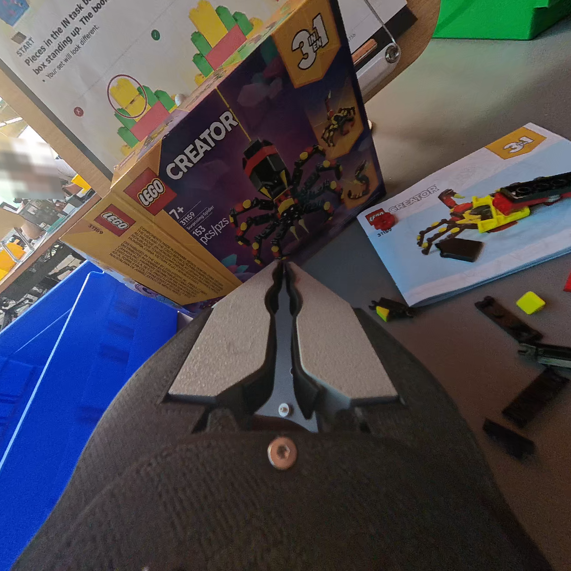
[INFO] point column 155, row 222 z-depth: 0.15 m
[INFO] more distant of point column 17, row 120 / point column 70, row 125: point column 17, row 120
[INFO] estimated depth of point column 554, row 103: 0.18 m
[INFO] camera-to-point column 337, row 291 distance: 0.19 m
